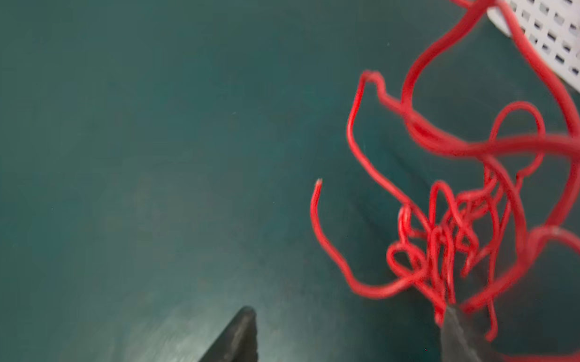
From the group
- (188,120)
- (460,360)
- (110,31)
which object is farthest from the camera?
(110,31)

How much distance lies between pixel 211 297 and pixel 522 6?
0.263 meters

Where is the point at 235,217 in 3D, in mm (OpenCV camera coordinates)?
(-31, 20, 206)

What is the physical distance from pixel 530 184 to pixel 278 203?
15.2 centimetres

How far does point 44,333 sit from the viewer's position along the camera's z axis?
20.8 cm

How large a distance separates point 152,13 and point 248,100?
0.143 m

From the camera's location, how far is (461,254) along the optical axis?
0.542 ft

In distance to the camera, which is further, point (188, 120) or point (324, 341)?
point (188, 120)

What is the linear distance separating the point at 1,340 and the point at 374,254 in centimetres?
20.9

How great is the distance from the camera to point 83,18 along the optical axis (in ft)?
1.037

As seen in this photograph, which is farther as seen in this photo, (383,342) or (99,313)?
(99,313)

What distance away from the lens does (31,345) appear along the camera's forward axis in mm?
208

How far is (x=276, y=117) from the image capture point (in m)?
0.227

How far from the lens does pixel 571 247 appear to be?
0.151m

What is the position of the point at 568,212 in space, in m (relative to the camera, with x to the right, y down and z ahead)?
(0.157, 0.017, 0.158)

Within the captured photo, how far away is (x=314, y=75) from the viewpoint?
23.4cm

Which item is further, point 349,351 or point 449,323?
point 349,351

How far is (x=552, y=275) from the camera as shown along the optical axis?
0.151 metres

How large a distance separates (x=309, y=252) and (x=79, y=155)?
0.182 metres

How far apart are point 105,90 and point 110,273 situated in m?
0.139

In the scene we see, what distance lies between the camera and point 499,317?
0.151 metres

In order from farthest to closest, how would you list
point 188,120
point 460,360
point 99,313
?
point 188,120
point 99,313
point 460,360

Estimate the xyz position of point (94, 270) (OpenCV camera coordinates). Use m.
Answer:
(-0.112, 0.047, 0.216)
